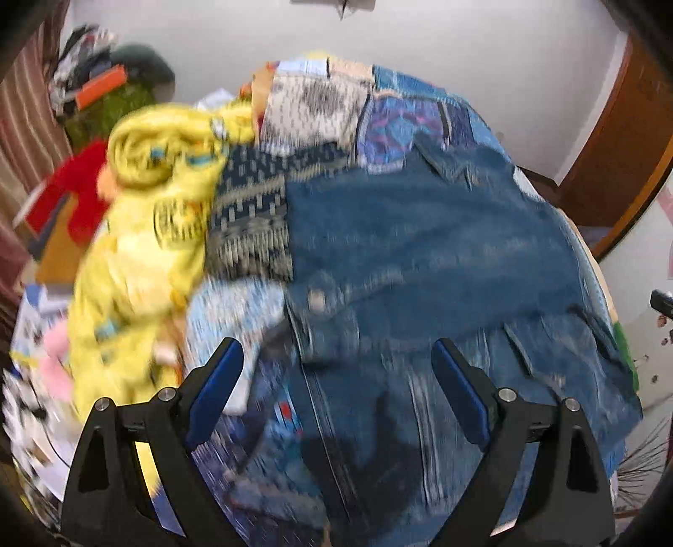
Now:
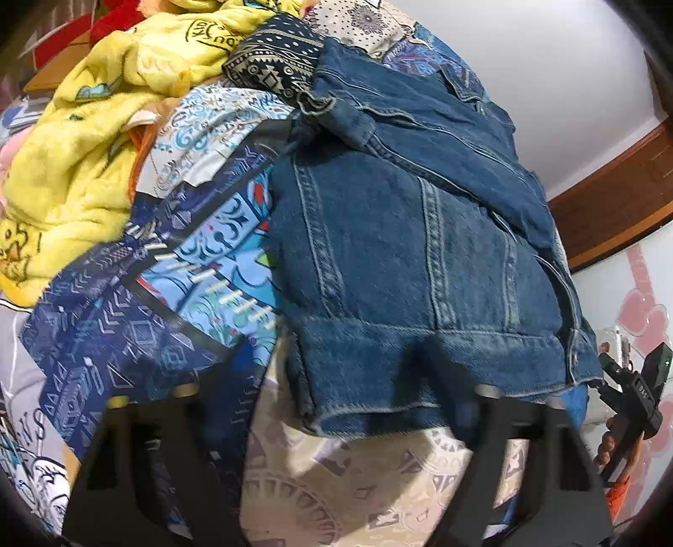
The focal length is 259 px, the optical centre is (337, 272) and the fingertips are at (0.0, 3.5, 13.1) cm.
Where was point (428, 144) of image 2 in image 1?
[421, 299]
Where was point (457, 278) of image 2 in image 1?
[447, 458]
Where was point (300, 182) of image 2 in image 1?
[313, 400]
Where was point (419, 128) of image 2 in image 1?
[409, 283]
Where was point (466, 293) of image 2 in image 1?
[456, 468]
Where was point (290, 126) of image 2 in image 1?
[289, 328]
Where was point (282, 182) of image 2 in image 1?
[300, 399]
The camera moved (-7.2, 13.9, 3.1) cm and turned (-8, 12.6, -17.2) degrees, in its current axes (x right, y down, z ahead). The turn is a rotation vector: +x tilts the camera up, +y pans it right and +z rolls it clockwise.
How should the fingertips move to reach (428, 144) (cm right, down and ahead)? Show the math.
Match in image 1: (421, 299)
Lens distortion: too large to triangulate
Estimated depth ≈ 23.5 cm
Right of the camera ≈ 9.5 cm
Down from the camera ≈ -13.3 cm
From the fingertips = (right, down, depth) - fingertips = (9.5, -13.3, 23.5) - (0.0, 3.5, 13.1) = (9.5, -16.8, 10.4) cm
Is that point where the fingertips would close? no
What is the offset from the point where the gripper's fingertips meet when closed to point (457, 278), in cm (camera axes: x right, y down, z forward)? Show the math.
Match in image 1: (447, 458)
Lens distortion: too large to triangulate
Estimated depth ≈ 14.0 cm
Right of the camera ≈ 7.0 cm
Down from the camera ≈ 0.3 cm
From the fingertips = (right, down, depth) - fingertips = (7.0, 0.3, 14.0) - (0.0, 3.5, 13.1) = (7.0, -3.2, 0.9) cm
Is that point where the fingertips would close? no
